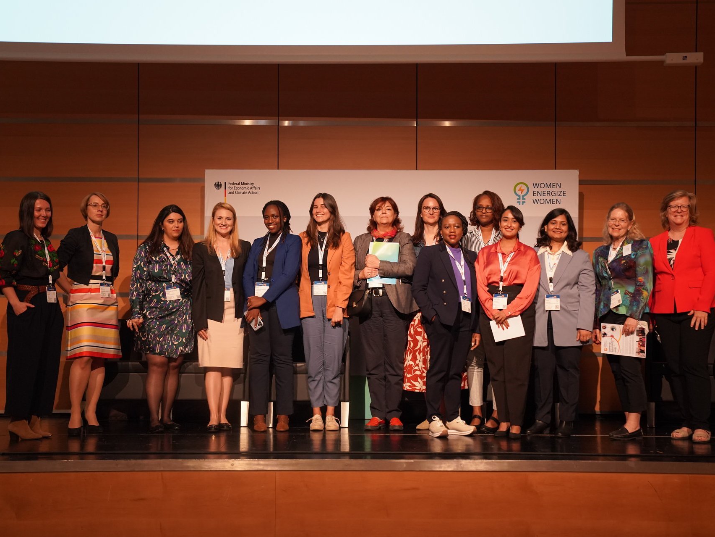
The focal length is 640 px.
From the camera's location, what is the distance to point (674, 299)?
13.0ft

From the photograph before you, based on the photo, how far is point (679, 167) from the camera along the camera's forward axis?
553 cm

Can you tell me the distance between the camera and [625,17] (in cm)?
537

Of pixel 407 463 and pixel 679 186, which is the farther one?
pixel 679 186

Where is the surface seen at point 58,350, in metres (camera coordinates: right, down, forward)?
(-1.86, 0.51, 4.02)

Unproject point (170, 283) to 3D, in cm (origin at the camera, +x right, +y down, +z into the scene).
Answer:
(-123, 10, 426)

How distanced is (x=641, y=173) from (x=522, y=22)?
175 centimetres

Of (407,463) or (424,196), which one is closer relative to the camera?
(407,463)

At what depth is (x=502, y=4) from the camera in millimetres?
4819

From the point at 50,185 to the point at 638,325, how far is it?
479 cm

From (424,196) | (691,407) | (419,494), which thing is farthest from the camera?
(424,196)

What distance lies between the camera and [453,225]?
13.6ft

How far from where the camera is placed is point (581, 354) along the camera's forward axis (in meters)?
5.45

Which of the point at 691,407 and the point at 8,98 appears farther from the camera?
the point at 8,98

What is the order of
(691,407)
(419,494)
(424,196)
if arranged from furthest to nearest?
(424,196), (691,407), (419,494)

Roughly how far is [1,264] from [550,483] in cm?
335

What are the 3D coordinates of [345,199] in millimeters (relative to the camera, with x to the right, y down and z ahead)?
(-95, -571, 5338)

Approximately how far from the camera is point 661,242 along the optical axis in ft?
13.4

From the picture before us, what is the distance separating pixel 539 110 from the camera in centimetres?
561

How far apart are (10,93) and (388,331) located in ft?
13.1

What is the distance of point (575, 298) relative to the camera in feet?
13.2

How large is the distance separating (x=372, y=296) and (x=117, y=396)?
216cm

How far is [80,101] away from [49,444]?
3125 millimetres
